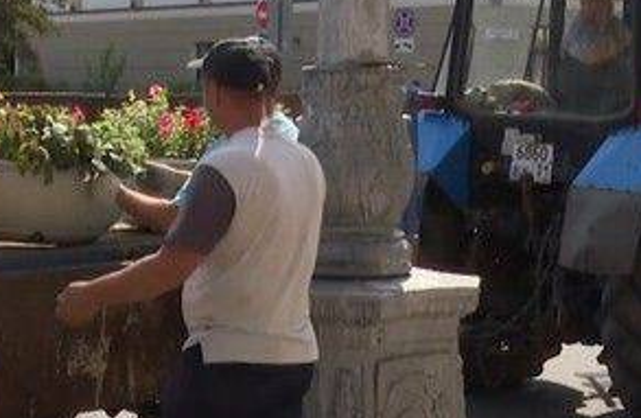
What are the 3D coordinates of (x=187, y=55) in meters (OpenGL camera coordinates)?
(-3.83, 4.39, -48.53)

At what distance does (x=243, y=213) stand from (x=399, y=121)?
93 cm

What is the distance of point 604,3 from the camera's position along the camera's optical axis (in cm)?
864

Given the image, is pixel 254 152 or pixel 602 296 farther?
pixel 602 296

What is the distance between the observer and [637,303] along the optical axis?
8.02 metres

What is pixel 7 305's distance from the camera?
16.7 feet

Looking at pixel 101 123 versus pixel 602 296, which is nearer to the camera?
pixel 101 123

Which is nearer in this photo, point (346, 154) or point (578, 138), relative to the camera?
point (346, 154)

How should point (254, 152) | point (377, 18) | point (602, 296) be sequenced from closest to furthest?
point (254, 152) < point (377, 18) < point (602, 296)

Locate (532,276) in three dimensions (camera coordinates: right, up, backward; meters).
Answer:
(1.12, -0.36, -8.97)

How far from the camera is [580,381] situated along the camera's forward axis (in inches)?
393

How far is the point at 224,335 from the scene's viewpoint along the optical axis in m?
4.54

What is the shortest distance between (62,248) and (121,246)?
0.77 feet

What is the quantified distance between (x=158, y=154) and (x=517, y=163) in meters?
3.20

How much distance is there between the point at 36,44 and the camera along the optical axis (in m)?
53.9

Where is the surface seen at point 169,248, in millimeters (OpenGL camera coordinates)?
(-391, -102, -4390)

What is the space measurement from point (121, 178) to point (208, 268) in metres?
1.18

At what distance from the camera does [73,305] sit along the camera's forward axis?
4.50 meters

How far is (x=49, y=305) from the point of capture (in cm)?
519

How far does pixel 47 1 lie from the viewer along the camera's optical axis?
4442 cm

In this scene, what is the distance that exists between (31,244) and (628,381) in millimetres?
3573

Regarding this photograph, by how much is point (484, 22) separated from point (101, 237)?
405cm

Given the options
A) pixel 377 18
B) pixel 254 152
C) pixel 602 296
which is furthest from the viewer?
pixel 602 296
